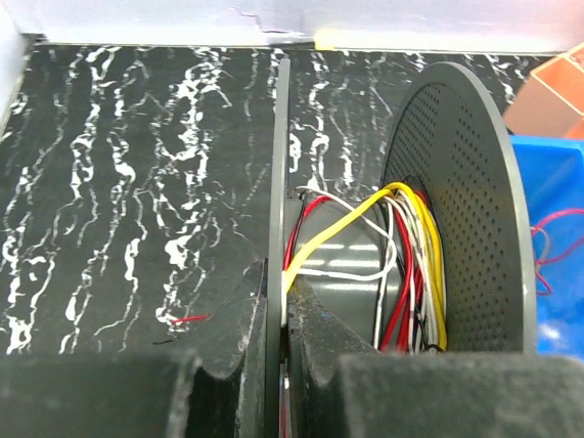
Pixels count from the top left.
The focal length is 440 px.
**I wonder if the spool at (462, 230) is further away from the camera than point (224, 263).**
no

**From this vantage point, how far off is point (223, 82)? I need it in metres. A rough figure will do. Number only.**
0.65

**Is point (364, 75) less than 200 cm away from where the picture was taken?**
yes

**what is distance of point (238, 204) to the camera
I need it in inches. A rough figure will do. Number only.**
22

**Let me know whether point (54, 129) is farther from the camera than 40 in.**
no

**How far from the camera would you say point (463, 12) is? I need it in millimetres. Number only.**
669

